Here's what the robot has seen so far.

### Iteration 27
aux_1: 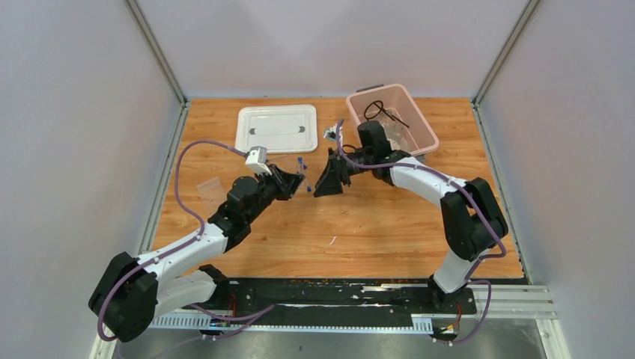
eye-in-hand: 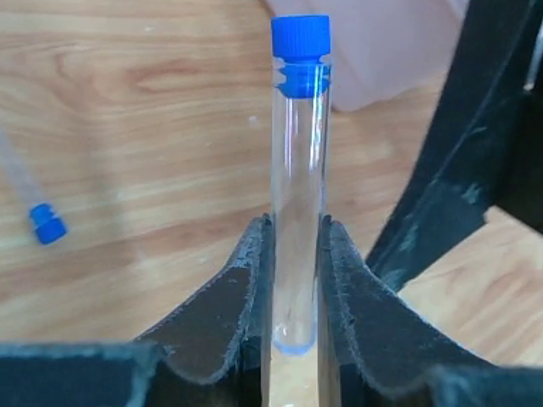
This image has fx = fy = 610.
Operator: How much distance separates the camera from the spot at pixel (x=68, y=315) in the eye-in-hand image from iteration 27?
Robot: The scene depth at the spot at pixel (x=68, y=315) in the eye-in-hand image from iteration 27 is 28.7 cm.
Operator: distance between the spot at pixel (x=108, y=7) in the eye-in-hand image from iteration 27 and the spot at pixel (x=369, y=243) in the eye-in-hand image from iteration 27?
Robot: Going straight from the spot at pixel (x=108, y=7) in the eye-in-hand image from iteration 27 to the spot at pixel (x=369, y=243) in the eye-in-hand image from iteration 27 covers 22.6 cm.

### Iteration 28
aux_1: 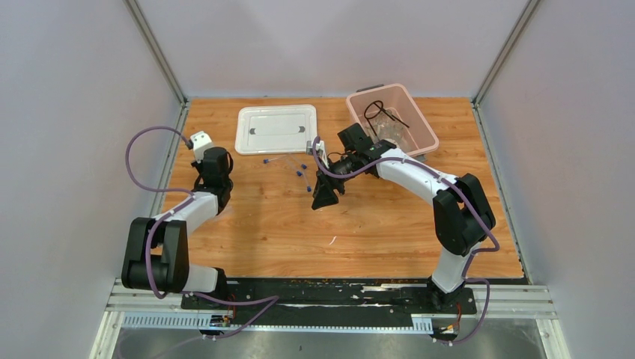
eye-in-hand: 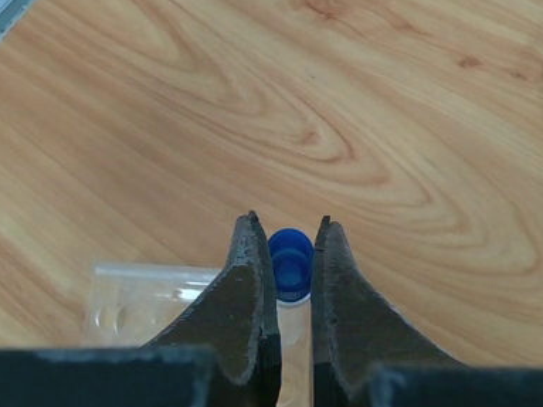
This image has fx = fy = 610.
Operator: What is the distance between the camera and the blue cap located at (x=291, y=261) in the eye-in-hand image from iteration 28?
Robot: The blue cap located at (x=291, y=261) in the eye-in-hand image from iteration 28 lies at roughly 11.8 cm from the camera.

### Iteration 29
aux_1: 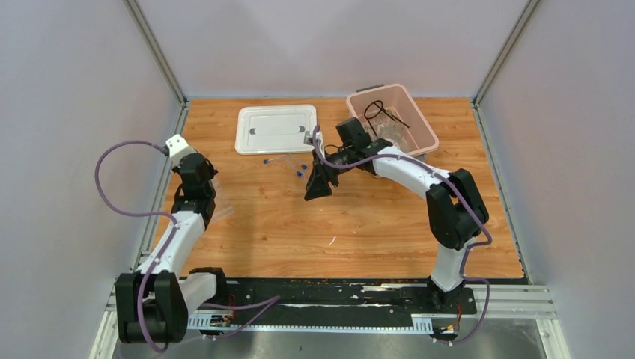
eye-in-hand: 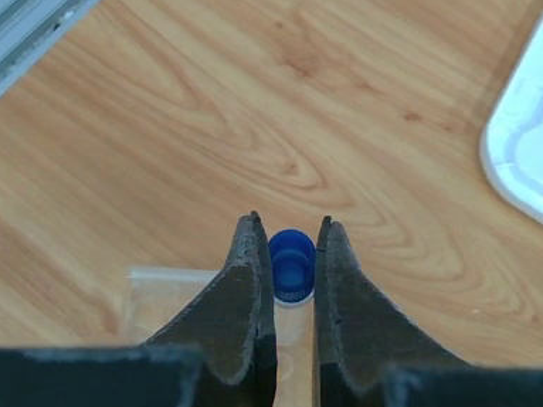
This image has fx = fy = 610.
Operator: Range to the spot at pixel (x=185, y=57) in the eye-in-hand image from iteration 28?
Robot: The z-distance from the camera to the spot at pixel (x=185, y=57) in the eye-in-hand image from iteration 28 is 26.4 cm.
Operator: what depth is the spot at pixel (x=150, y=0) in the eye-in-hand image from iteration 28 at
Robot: The camera is separated from the spot at pixel (x=150, y=0) in the eye-in-hand image from iteration 28 by 27.2 cm.
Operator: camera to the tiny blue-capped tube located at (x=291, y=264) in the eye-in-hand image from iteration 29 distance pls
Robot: The tiny blue-capped tube located at (x=291, y=264) in the eye-in-hand image from iteration 29 has a depth from the camera of 11.6 cm.
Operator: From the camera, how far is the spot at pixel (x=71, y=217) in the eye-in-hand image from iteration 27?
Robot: The camera is separated from the spot at pixel (x=71, y=217) in the eye-in-hand image from iteration 27 by 30.2 cm.
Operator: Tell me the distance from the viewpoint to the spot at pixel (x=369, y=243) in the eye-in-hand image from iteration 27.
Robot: From the lens, the spot at pixel (x=369, y=243) in the eye-in-hand image from iteration 27 is about 42.4 cm away.
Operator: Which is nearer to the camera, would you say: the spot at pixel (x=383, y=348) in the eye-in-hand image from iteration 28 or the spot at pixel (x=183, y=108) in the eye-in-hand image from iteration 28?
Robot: Of the spot at pixel (x=383, y=348) in the eye-in-hand image from iteration 28 and the spot at pixel (x=183, y=108) in the eye-in-hand image from iteration 28, nearest the camera position is the spot at pixel (x=383, y=348) in the eye-in-hand image from iteration 28.
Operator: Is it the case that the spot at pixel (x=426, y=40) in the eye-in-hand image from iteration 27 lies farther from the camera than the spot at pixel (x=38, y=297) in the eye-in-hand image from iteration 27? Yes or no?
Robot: Yes
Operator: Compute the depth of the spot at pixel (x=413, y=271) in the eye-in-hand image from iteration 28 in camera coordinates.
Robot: The spot at pixel (x=413, y=271) in the eye-in-hand image from iteration 28 has a depth from the camera of 23.9 cm.
